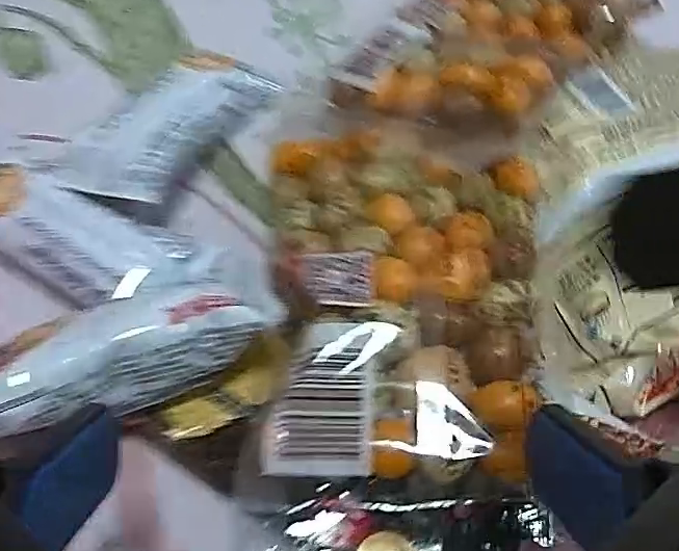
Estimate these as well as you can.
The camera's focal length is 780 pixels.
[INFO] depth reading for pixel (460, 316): 212 mm
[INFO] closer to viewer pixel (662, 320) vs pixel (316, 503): pixel (316, 503)
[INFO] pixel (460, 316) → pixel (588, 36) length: 157 mm
